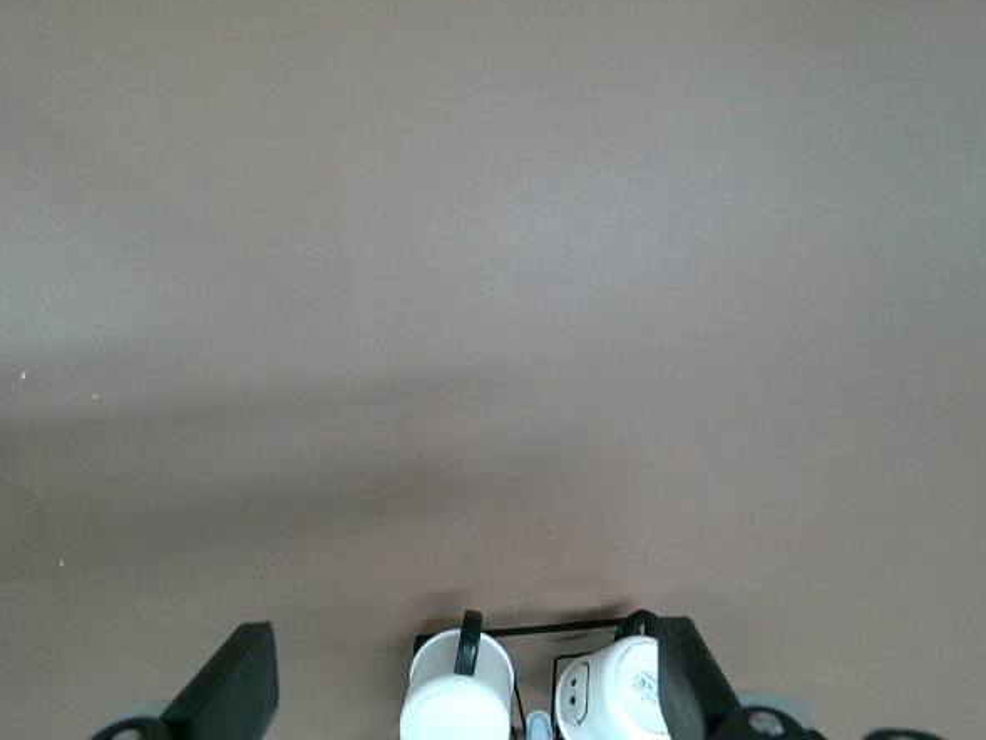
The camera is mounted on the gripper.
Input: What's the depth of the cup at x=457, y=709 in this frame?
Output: 49 cm.
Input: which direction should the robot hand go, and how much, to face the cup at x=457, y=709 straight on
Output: 3 cm left and 22 cm down.
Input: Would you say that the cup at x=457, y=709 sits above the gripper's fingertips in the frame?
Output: No.
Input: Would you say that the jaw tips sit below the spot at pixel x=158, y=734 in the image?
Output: No.
